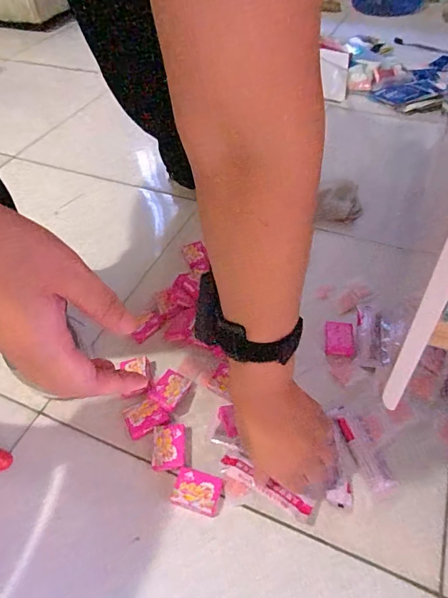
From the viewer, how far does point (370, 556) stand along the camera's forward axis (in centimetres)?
43.2

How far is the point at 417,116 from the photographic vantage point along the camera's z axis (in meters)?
1.191

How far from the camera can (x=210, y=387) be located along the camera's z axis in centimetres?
55.5

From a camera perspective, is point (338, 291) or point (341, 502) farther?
point (338, 291)

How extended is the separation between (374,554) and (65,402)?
0.413 metres

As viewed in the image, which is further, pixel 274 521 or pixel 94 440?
pixel 94 440

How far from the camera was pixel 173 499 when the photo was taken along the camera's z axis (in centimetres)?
46.3

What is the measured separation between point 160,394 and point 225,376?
0.087m

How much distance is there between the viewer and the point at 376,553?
1.422ft

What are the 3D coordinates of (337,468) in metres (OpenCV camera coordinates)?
(0.131, 0.196, 0.475)

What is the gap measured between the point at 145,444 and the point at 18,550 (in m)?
0.173

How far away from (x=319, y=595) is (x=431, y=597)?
4.32 inches

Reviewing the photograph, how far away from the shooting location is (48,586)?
0.437 metres

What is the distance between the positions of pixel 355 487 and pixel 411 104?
1137 mm

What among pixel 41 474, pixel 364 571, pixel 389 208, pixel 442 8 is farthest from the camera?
pixel 442 8

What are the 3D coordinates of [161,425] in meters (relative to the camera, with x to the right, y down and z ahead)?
(-0.078, 0.158, 0.515)

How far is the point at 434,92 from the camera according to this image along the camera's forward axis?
1141 mm

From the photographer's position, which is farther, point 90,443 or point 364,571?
point 90,443

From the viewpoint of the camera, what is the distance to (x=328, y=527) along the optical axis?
1.480 ft

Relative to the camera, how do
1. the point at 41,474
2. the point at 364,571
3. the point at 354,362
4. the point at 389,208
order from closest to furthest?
the point at 364,571 → the point at 41,474 → the point at 354,362 → the point at 389,208

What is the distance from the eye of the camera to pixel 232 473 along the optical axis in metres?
0.478

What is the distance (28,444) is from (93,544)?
15.3 centimetres

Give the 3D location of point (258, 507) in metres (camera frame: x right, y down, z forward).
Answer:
(0.039, 0.234, 0.464)
